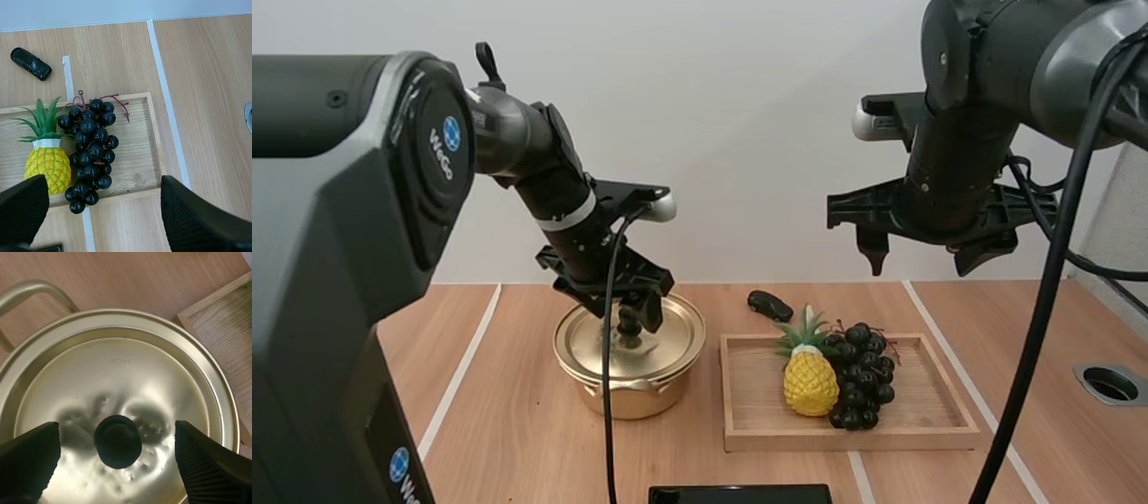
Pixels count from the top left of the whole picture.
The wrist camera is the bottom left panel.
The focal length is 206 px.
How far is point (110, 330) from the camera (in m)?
0.141
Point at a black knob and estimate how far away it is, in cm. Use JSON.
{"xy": [118, 440], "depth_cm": 10.9}
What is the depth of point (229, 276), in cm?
23.7
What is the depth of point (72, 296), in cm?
20.9
